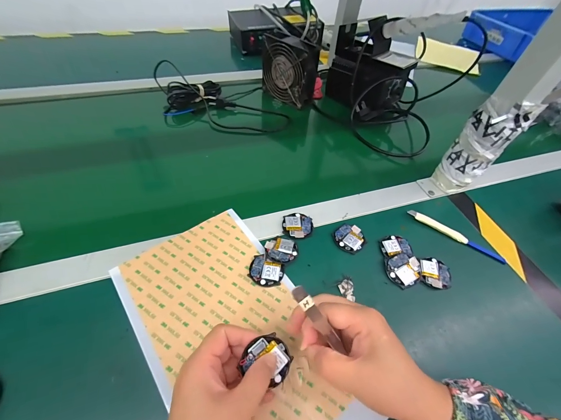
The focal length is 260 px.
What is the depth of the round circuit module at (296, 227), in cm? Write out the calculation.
Opposite edges: (282, 226), (313, 226)
Actual size ≈ 4.5 cm
Apparent size = 313 − 282 = 31 px
Distance = focal length × actual size ÷ apparent size = 260 × 4.5 ÷ 31 = 37.7 cm
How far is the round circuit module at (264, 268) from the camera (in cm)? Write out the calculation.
Opposite edges: (248, 273), (284, 273)
Actual size ≈ 4.4 cm
Apparent size = 284 − 248 = 36 px
Distance = focal length × actual size ÷ apparent size = 260 × 4.4 ÷ 36 = 31.8 cm
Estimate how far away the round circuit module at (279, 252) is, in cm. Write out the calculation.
Opposite edges: (265, 250), (297, 250)
Actual size ≈ 4.3 cm
Apparent size = 297 − 265 = 32 px
Distance = focal length × actual size ÷ apparent size = 260 × 4.3 ÷ 32 = 34.9 cm
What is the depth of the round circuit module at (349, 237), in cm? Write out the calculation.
Opposite edges: (334, 238), (365, 238)
Actual size ≈ 4.4 cm
Apparent size = 365 − 334 = 31 px
Distance = focal length × actual size ÷ apparent size = 260 × 4.4 ÷ 31 = 36.9 cm
